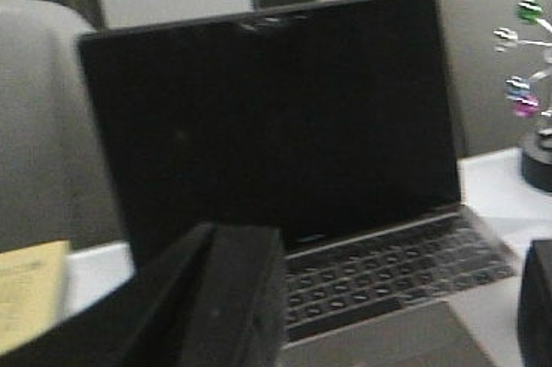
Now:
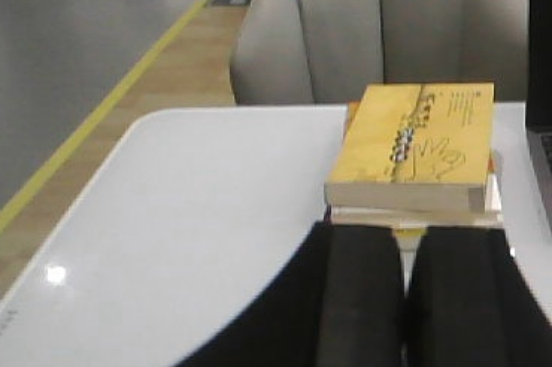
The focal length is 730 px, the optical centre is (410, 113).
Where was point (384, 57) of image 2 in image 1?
out of view
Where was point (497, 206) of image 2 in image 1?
out of view
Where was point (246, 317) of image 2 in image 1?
on the gripper
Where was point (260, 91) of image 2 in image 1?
out of view
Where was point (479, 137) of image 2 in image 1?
hidden
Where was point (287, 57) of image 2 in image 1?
out of view
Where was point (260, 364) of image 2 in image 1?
on the gripper
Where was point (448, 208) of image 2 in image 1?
out of view
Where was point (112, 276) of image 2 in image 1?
out of view
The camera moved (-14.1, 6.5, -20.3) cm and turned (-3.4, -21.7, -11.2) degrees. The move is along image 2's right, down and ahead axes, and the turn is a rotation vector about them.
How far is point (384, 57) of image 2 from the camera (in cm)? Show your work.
In image 1: out of view, so can't triangulate
Depth ≈ 120.5 cm
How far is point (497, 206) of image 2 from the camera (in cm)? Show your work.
In image 1: out of view, so can't triangulate
Depth ≈ 65.8 cm
